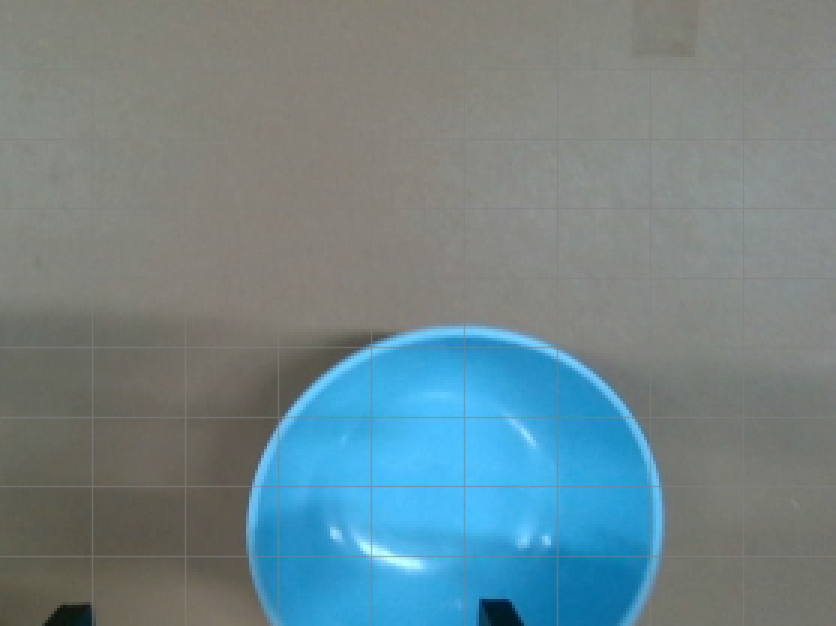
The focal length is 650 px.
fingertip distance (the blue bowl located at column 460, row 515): 108 mm
